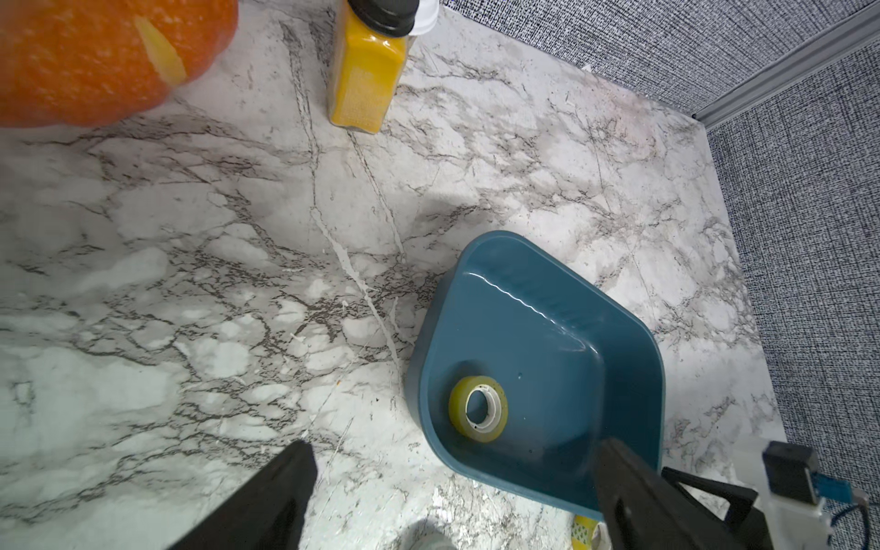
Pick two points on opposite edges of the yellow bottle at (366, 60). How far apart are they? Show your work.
True size ≈ 4.5 cm
Edges: (334, 53), (402, 68)
Size in pixels = √((402 - 334)² + (68 - 53)²) = 70 px
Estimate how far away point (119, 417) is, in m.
0.165
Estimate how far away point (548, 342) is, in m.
0.314
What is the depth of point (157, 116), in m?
0.197
